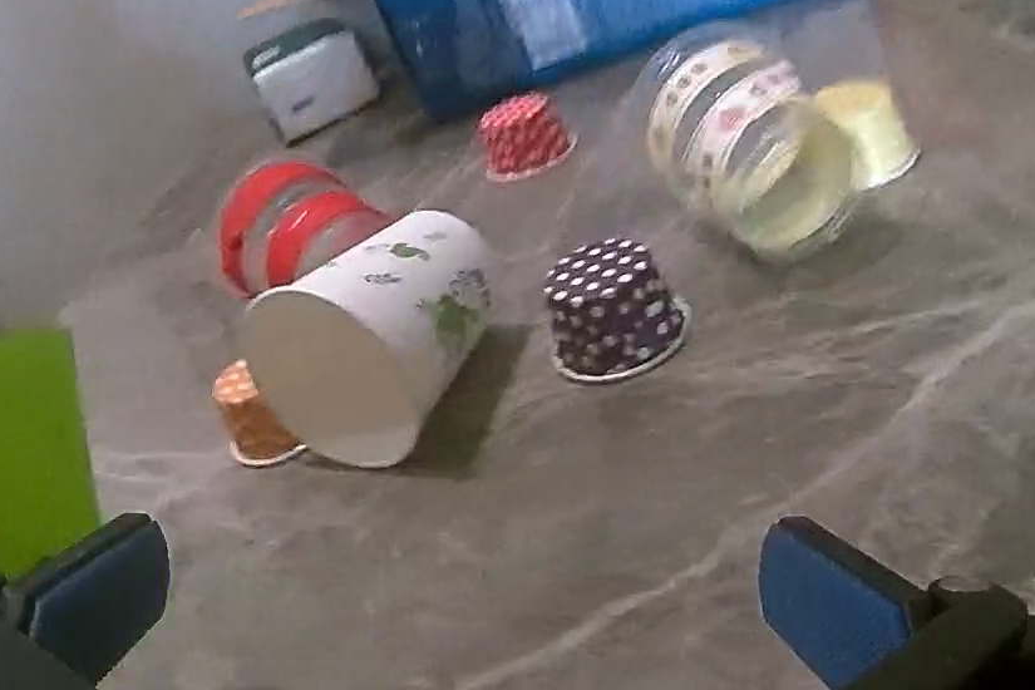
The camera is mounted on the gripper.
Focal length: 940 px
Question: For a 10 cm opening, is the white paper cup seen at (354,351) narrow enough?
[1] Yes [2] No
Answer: [1] Yes

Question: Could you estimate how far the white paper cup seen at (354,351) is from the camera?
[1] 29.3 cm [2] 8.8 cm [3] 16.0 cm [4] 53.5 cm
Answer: [1] 29.3 cm

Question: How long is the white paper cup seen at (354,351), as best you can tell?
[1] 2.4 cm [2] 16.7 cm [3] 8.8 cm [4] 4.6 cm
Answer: [3] 8.8 cm

